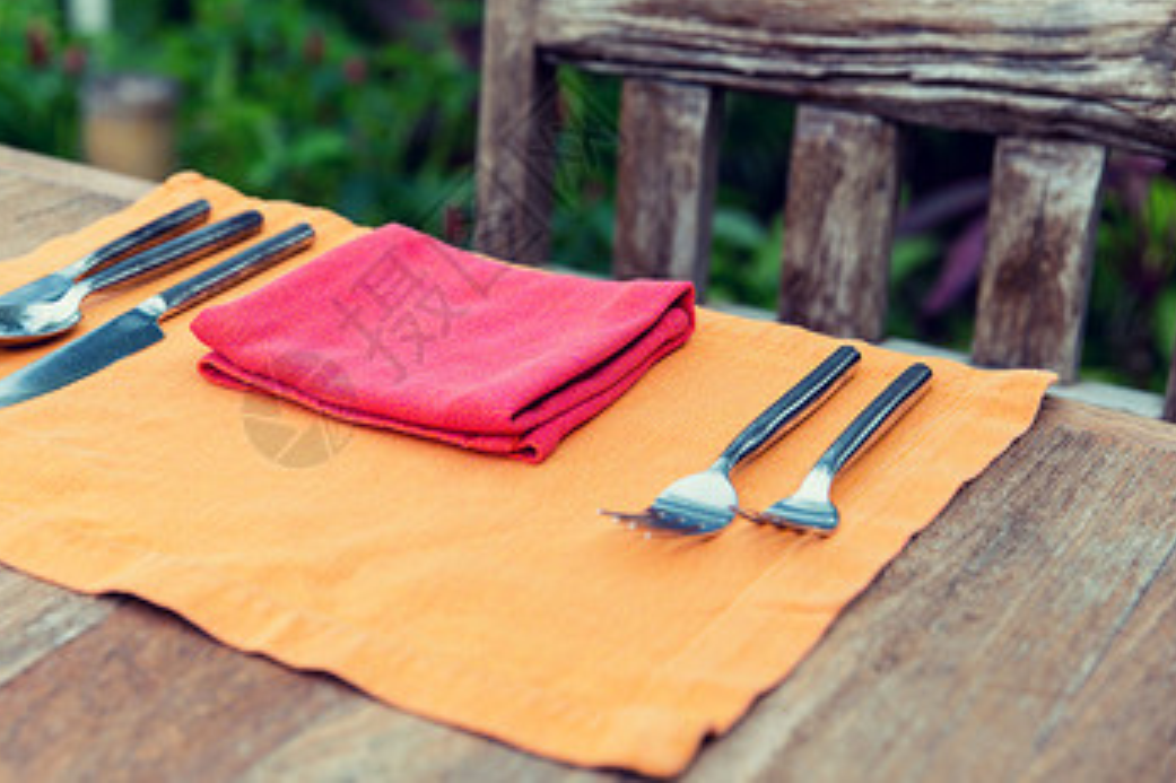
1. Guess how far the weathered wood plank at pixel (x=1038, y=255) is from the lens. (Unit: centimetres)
~137.7 cm
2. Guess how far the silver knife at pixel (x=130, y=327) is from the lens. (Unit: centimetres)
~116.5 cm
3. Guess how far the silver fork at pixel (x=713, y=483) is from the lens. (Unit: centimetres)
~103.8 cm
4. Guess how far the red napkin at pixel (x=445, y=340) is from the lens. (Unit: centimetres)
~114.3 cm
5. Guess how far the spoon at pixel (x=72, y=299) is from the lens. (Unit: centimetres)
~118.7 cm
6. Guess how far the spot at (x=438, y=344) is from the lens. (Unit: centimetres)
~113.9 cm
